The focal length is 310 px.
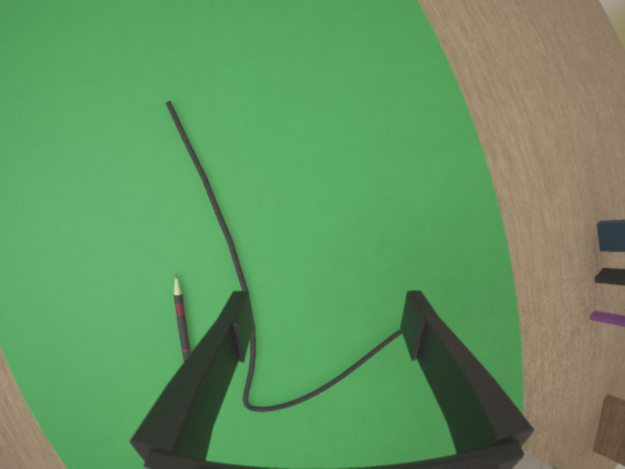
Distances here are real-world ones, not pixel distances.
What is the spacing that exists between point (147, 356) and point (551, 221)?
1767mm

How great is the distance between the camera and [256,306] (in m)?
0.278

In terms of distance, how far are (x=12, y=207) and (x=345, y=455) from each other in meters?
0.452

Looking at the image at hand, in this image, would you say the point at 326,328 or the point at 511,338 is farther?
the point at 511,338

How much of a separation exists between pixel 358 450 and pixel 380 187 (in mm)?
297

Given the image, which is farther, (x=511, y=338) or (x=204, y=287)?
(x=511, y=338)

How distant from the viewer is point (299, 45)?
0.290 metres

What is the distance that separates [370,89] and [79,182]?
0.309m

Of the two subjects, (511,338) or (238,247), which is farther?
(511,338)

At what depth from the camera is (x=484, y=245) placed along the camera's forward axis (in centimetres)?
34.0

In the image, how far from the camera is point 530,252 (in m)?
1.267

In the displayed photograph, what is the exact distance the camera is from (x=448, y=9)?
1.193 metres

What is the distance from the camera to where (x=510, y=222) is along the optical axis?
123.1 centimetres

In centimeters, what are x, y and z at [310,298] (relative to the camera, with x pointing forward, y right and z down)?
(29.0, -0.2, 6.0)

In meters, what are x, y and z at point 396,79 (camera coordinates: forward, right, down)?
(0.315, 0.095, -0.174)

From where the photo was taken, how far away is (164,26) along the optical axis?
0.841ft

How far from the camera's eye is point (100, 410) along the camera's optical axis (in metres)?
0.237

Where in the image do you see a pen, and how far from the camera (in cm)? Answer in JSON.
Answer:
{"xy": [181, 319], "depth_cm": 25.4}
